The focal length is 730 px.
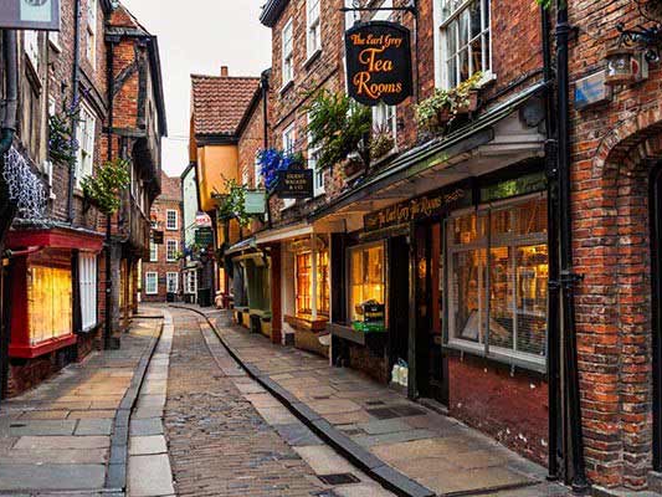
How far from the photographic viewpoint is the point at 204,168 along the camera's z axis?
2906cm

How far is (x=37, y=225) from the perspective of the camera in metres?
9.89

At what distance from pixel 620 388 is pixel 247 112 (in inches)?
787

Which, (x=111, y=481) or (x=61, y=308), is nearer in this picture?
(x=111, y=481)

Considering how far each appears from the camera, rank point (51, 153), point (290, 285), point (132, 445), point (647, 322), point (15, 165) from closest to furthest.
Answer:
point (647, 322)
point (15, 165)
point (132, 445)
point (51, 153)
point (290, 285)

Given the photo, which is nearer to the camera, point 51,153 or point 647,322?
point 647,322

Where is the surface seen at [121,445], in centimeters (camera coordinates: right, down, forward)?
(-226, 212, 784)

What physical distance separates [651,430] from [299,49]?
13.4m

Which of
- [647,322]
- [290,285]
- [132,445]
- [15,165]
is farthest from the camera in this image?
[290,285]

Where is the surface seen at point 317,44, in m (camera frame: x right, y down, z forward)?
(-0.30, -4.41, 15.76)

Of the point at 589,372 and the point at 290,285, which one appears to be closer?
the point at 589,372

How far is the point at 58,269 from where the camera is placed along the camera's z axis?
12979mm

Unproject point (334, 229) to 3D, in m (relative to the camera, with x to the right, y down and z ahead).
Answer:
(0.07, -0.36, 13.76)

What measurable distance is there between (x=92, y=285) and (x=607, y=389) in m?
12.6

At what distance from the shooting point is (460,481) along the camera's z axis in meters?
6.28

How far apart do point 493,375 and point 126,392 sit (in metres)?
6.33

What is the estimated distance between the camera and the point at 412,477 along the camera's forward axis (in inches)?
254

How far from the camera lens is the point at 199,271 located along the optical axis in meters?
52.1

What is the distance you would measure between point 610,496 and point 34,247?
808 centimetres

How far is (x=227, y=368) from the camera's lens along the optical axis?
601 inches

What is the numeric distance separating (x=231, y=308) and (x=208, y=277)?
37.3 feet

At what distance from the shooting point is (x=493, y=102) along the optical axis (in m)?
7.77

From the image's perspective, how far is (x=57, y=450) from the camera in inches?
299
